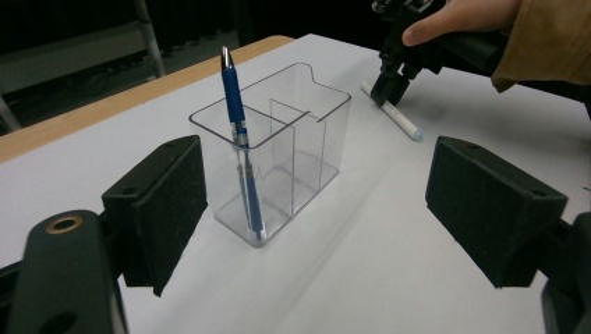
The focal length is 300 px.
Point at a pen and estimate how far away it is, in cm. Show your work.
Position in the image: (229, 70)
Edge pixels: (225, 46), (257, 238)
Apparent size = √((257 − 225)² + (238 − 46)²) = 195 px
Real size ≈ 14.6 cm
Depth = focal length × real size ÷ apparent size = 300 × 14.6 ÷ 195 = 22.5 cm
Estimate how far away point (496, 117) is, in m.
0.40
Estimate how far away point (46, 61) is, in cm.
139.3
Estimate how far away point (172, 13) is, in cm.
225.9
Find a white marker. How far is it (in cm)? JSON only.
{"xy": [411, 130], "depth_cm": 36.1}
